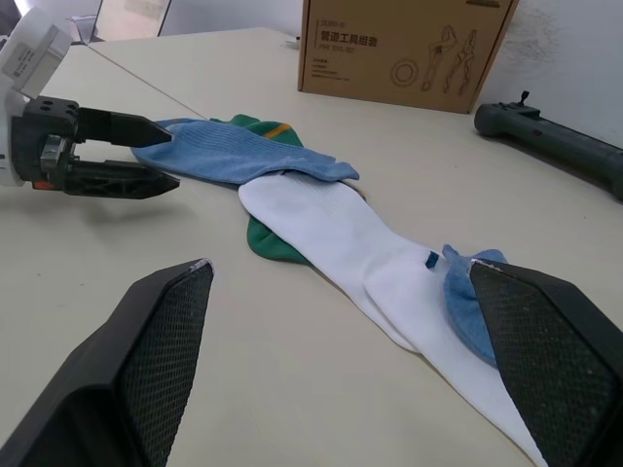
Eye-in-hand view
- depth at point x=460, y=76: 533 mm.
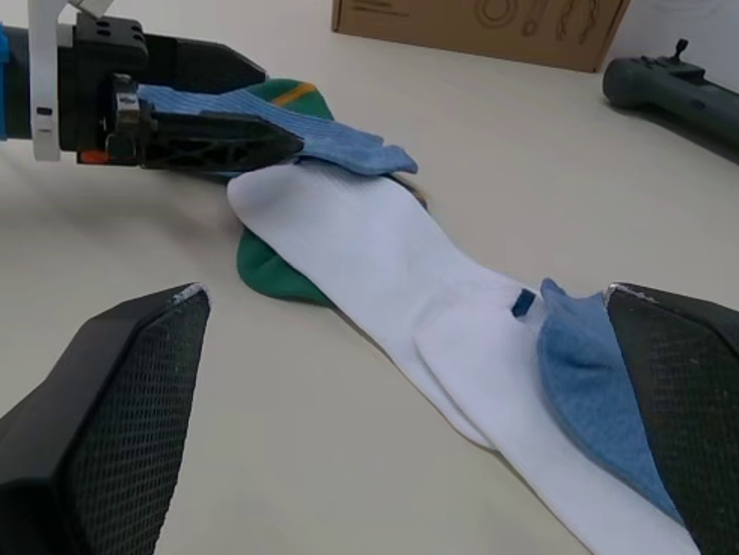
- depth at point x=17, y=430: 61 mm.
